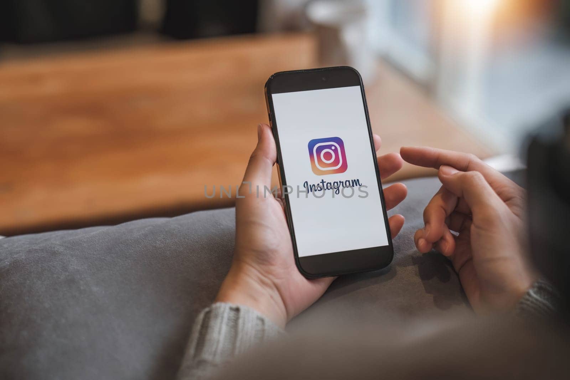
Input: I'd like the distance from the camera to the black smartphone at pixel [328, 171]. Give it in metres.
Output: The black smartphone at pixel [328, 171] sits about 0.549 metres away.
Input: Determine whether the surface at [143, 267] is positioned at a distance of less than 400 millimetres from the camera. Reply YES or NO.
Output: NO
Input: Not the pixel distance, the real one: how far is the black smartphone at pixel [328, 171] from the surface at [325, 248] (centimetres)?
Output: The distance is about 5.3 centimetres.
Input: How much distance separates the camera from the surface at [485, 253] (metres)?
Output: About 0.503 metres from the camera.
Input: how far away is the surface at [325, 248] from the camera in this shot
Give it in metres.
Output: About 0.543 metres.
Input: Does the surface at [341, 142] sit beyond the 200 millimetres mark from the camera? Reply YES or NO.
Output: YES
